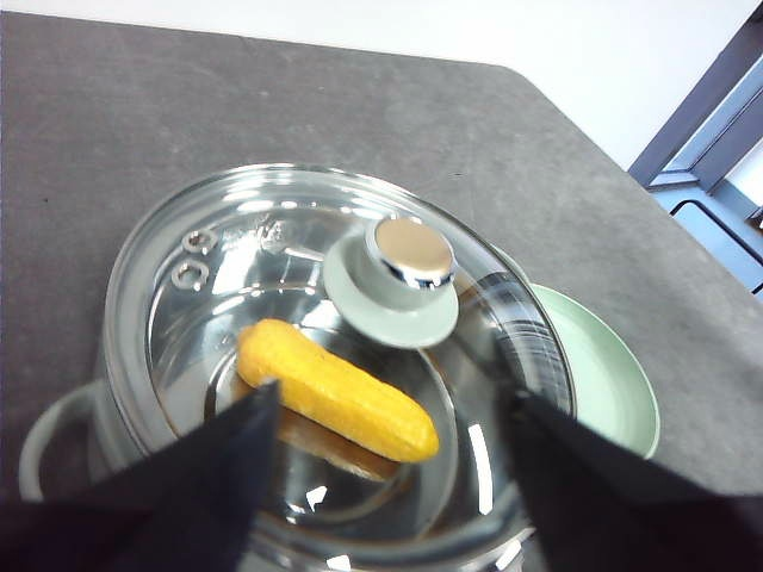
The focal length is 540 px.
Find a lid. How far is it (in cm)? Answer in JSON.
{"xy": [335, 253], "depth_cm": 26.7}
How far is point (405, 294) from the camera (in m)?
0.241
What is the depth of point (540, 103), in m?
0.975
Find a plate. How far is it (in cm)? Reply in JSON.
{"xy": [613, 387], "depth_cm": 52.8}
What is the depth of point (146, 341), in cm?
24.3
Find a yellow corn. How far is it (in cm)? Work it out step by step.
Location: (281, 358)
Endpoints: (239, 336), (434, 453)
Span in pixels = √((434 − 239)² + (453 − 336)²) = 227 px
Real span ≈ 13.5 cm
Depth = focal length × real span / span in pixels = 540 × 13.5 / 227 = 32.1 cm
